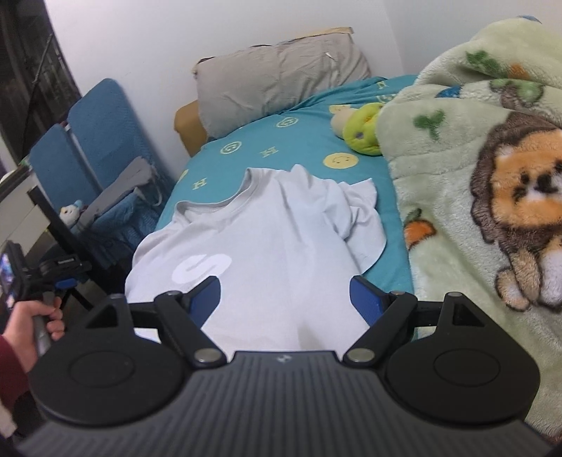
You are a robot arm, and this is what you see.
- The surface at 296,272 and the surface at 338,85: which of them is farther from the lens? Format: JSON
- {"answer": "surface at 338,85"}
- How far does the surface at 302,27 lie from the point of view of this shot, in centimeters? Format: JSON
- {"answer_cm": 92.4}
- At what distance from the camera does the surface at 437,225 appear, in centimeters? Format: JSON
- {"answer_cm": 26.5}
